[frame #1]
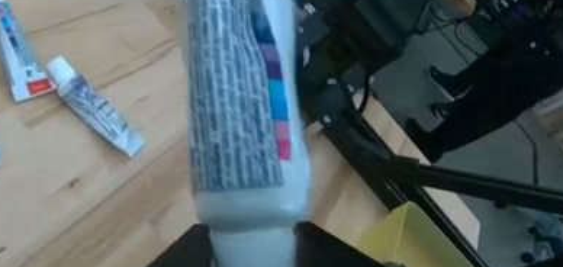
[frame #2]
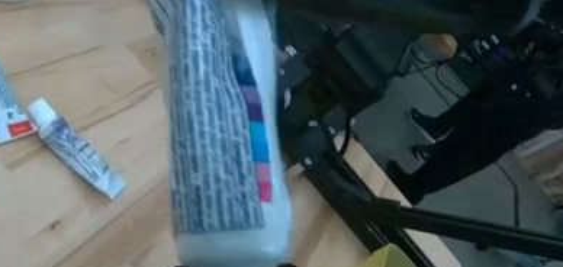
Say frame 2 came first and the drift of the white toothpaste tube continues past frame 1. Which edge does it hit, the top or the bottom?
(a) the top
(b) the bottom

a

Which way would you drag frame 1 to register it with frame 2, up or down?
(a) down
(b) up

a

